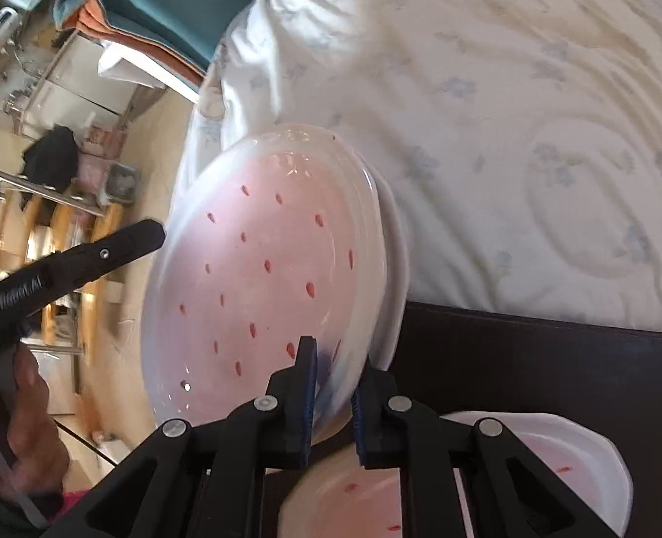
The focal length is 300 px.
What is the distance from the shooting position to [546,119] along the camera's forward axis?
13.3 centimetres

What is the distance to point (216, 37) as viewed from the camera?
26.1 centimetres

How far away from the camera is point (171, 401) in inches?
6.82

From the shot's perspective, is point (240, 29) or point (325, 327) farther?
point (240, 29)

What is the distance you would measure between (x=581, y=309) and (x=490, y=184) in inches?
3.36

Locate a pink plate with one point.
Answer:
[580,462]

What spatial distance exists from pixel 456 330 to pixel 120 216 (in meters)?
1.460

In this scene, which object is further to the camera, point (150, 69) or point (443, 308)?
point (150, 69)

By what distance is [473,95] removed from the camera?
15.5 cm

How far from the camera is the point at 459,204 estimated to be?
151 millimetres

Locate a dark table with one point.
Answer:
(561,360)

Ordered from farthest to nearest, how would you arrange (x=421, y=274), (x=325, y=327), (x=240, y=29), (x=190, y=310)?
(x=240, y=29), (x=190, y=310), (x=421, y=274), (x=325, y=327)

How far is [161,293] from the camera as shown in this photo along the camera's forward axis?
20.5 cm

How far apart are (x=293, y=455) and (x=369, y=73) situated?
0.771 feet

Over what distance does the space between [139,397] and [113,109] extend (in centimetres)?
200.2

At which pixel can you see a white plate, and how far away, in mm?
(393, 258), 115 mm

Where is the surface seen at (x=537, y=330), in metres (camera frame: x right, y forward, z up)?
(0.104, 0.122, -0.031)

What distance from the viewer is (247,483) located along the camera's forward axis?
5.1 cm

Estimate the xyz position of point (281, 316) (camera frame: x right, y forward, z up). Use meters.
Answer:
(-0.026, 0.157, -0.025)

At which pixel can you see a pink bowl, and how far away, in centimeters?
[342,525], 12.9 centimeters

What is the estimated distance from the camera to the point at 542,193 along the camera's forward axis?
13.2 cm
